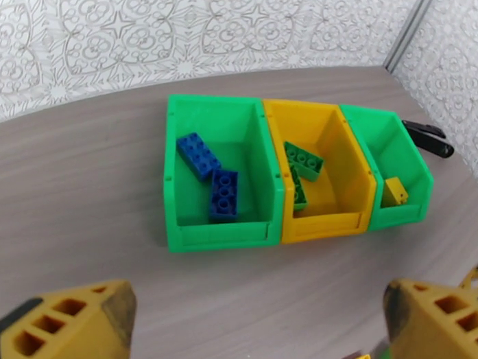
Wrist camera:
If a sideways scanning beam hits the blue brick near [193, 149] after the smaller green brick near [308, 164], is it travelling toward the left or right?
A: left
B: right
A

If the image is given a quarter turn counterclockwise, would the smaller green brick near [308, 164] end up above or below the blue brick near [193, 149]?
A: below
B: above
B

